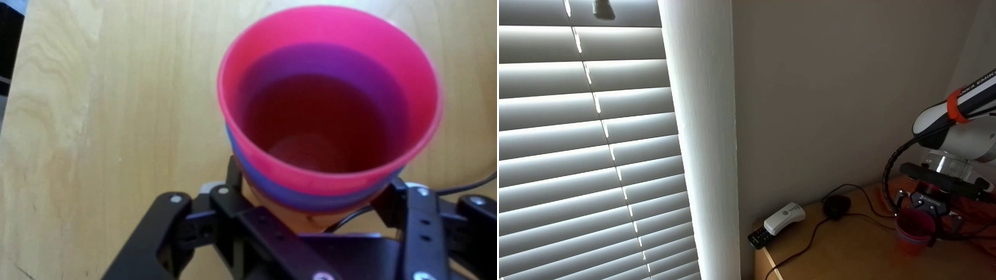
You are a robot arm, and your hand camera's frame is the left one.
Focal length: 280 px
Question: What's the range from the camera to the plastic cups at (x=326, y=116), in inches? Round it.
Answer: 6

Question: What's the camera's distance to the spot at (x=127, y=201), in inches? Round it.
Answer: 9

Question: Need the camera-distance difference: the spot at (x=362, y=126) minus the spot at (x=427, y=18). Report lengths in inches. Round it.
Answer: -3

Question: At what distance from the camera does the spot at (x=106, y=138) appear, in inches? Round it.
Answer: 9

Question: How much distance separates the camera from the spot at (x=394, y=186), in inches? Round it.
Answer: 5

